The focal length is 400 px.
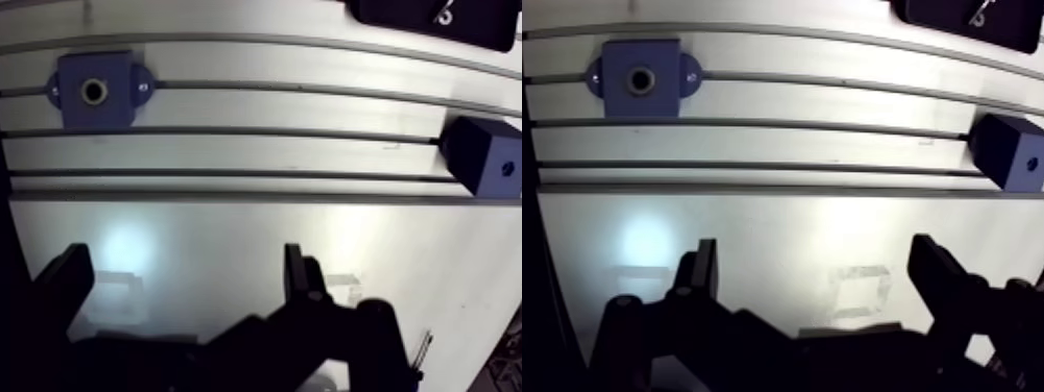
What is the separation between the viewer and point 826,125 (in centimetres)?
44.1

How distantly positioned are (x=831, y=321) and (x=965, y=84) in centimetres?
37.6

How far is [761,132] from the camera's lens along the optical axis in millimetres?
425

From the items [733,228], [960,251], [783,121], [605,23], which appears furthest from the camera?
[960,251]

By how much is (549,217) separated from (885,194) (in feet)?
1.338

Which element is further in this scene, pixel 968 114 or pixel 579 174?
pixel 968 114

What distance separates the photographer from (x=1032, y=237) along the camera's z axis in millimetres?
566

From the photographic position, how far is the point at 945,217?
0.513 m

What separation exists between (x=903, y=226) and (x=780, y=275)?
6.80 inches

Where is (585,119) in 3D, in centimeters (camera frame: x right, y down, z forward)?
(-21.1, -8.4, 38.9)

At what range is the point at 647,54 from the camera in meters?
0.342

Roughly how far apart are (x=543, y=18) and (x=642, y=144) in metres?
0.177

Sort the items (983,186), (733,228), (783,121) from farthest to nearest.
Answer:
(983,186)
(733,228)
(783,121)

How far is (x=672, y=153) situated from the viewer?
0.420m

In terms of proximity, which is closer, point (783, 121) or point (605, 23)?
point (605, 23)

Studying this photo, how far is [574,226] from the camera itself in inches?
16.88

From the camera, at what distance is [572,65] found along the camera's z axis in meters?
0.353

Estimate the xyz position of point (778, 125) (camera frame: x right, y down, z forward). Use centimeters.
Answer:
(-0.4, -7.6, 43.0)

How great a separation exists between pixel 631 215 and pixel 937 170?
381mm

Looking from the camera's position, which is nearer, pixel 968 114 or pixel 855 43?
pixel 855 43

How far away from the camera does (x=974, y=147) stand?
0.468 metres

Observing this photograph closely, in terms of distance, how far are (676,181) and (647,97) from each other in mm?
111

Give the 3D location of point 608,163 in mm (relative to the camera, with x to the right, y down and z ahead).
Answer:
(-194, -36, 417)
